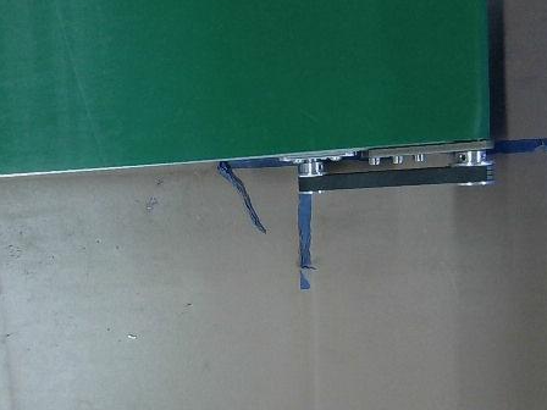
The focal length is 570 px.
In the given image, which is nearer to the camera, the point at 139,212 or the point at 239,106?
the point at 239,106

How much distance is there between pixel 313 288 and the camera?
445 mm

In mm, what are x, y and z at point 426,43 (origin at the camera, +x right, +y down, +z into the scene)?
(94, -100, 365)

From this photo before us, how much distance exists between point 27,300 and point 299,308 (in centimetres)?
21.6

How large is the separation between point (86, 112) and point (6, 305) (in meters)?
0.184

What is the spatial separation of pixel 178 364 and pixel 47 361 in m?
0.107

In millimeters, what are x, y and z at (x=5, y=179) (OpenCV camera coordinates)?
(-207, -20, 427)

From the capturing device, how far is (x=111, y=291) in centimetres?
43.9

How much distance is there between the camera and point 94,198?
0.432 metres

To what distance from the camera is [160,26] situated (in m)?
0.357

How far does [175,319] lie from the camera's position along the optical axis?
0.443m

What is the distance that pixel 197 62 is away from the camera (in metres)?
0.359

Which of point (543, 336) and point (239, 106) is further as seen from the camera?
point (543, 336)

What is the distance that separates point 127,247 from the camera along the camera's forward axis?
0.436 metres

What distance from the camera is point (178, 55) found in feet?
1.176

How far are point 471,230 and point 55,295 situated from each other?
328 millimetres

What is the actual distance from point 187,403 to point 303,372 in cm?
9.7

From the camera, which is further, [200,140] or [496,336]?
[496,336]

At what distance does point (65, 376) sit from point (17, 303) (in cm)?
7.0

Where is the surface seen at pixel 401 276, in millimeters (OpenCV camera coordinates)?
(99, 56, 447)

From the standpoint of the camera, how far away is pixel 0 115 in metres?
0.355
